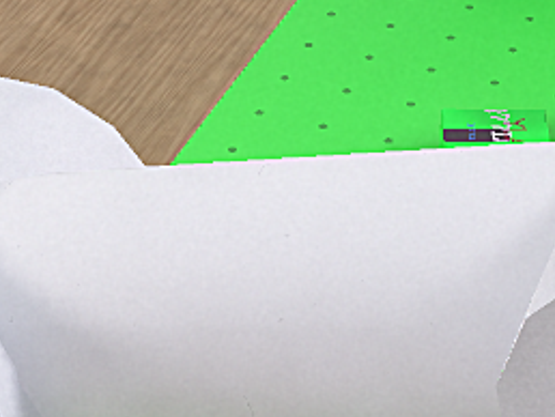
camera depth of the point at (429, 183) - 29.9 cm
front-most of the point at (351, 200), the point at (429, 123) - The point at (351, 200)
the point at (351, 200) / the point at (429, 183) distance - 1.5 cm
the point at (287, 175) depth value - 32.0 cm
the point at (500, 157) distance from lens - 29.8 cm
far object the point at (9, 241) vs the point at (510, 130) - The point at (510, 130)
